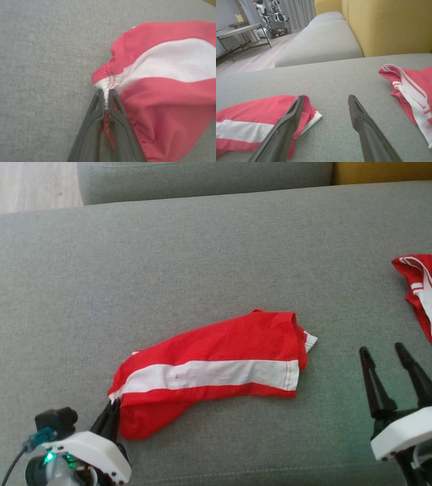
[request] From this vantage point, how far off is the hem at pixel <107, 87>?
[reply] 10.0 cm.
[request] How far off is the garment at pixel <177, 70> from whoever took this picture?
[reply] 10.1 cm.
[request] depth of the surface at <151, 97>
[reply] 8.9 cm.
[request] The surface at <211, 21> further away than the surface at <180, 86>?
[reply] Yes.
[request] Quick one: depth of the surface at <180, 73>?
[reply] 10.0 cm.
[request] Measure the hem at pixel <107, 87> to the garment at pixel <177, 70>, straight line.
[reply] 5.4 cm.
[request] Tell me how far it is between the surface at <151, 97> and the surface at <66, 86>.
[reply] 6.6 cm.
